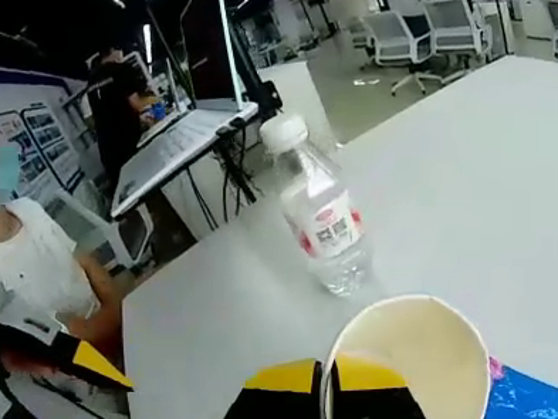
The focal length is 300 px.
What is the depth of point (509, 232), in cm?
26.4
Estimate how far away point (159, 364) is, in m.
0.292
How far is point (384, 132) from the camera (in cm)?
53.1
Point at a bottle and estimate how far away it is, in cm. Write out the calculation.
Pixel: (321, 220)
Edges: (284, 218), (347, 189)
Size in pixels = √((347 − 284)² + (218 − 189)²) = 69 px
Physical size ≈ 5.3 cm
Distance from the camera = focal length × physical size / size in pixels = 300 × 5.3 / 69 = 23.0 cm
